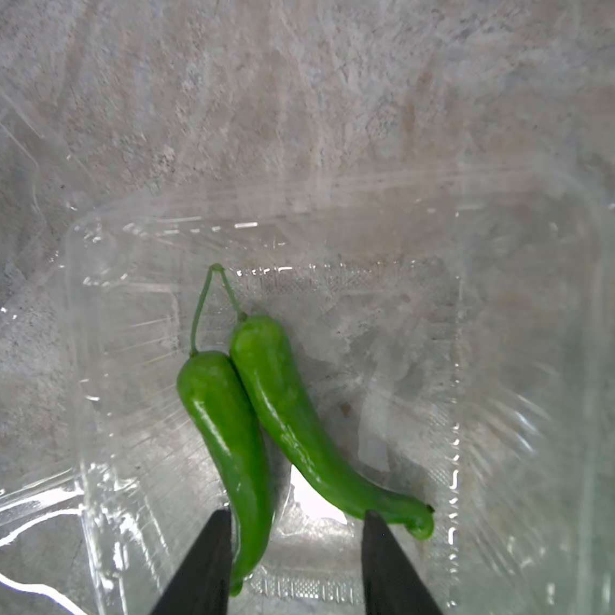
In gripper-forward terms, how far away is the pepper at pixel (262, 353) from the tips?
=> Around 4.7 centimetres to go.
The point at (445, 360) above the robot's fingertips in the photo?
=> Yes.
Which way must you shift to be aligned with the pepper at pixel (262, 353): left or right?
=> Pretty sure it's left.
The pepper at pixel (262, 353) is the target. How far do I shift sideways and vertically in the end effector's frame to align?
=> Move 1.6 centimetres to the left and 2.2 centimetres up.
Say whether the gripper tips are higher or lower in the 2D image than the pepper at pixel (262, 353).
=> The gripper tips are lower in the 2D image.
